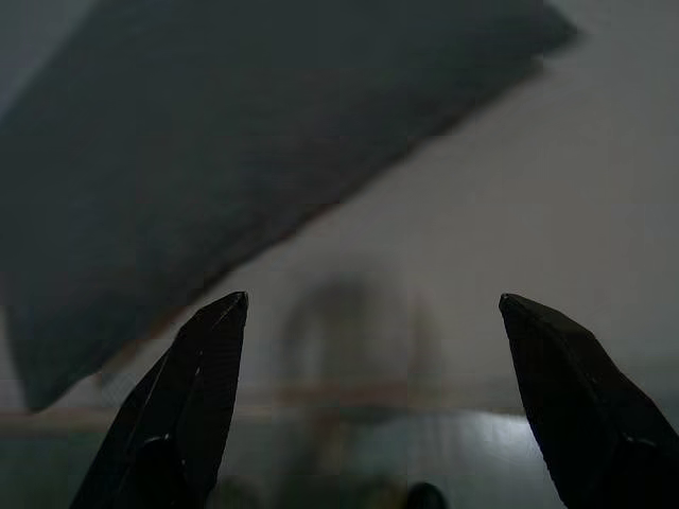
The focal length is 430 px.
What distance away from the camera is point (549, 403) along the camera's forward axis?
86 millimetres

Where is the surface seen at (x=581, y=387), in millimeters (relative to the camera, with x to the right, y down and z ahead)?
(42, 24, 75)

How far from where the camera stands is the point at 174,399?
0.073 meters

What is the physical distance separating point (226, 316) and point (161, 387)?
25 millimetres

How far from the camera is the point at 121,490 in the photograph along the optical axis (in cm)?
6.0

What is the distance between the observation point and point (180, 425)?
0.229 feet

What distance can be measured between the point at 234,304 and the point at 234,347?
0.034 ft

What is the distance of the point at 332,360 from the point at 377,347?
1.22 inches

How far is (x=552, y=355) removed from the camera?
0.085 meters

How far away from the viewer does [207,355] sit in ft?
0.272

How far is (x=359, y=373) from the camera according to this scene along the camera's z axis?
284 mm

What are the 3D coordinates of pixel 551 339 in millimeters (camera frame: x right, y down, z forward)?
(42, 18, 86)

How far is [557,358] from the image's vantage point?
0.272 ft

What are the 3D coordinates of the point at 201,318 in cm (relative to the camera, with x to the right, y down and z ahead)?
(-3.0, 1.5, 9.3)

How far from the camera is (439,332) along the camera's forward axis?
0.275 metres
